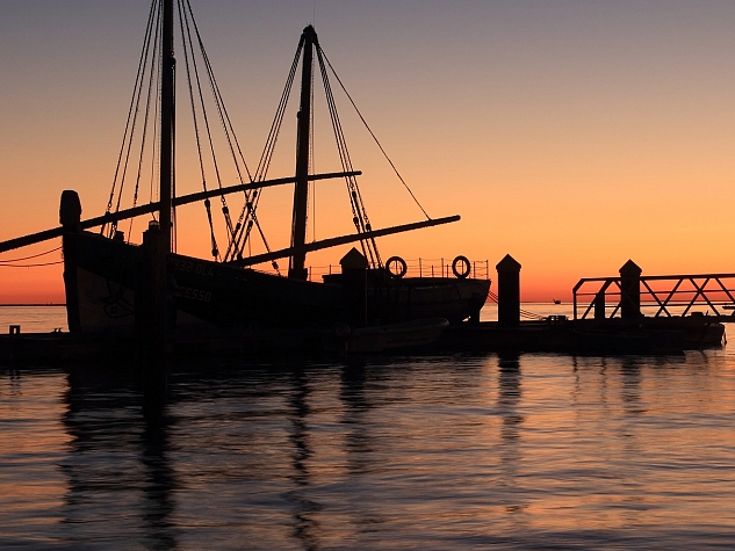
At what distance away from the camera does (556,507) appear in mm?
13514

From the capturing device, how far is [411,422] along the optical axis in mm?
23317

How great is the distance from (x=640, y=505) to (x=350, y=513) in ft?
11.8

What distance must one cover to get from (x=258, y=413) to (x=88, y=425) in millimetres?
4146

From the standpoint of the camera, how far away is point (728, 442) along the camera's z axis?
1986cm

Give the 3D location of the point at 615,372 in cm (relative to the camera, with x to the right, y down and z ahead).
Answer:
(887, 348, 3944)

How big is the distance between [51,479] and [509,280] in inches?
1613

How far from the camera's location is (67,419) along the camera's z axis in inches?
957

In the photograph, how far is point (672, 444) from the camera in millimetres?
19568

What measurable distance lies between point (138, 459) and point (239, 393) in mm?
13315

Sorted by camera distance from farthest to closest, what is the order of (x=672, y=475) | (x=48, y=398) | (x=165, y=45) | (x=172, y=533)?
1. (x=165, y=45)
2. (x=48, y=398)
3. (x=672, y=475)
4. (x=172, y=533)

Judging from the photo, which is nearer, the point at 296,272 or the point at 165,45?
the point at 165,45

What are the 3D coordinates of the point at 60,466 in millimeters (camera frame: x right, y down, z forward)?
(-4784, 2991, 17224)

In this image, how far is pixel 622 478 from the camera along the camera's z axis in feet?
51.8

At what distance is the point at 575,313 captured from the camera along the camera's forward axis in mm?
55860

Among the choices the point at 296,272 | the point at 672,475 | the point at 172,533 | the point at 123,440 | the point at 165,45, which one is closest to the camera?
the point at 172,533

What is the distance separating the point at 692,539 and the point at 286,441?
10071 millimetres

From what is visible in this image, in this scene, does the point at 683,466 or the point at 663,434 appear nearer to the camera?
the point at 683,466

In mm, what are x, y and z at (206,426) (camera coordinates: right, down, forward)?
(-3345, 3129, 22879)

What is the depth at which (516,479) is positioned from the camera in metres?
15.7

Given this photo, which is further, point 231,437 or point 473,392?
point 473,392

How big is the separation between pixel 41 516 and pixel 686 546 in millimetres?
7287

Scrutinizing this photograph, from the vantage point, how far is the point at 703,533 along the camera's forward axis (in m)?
11.9
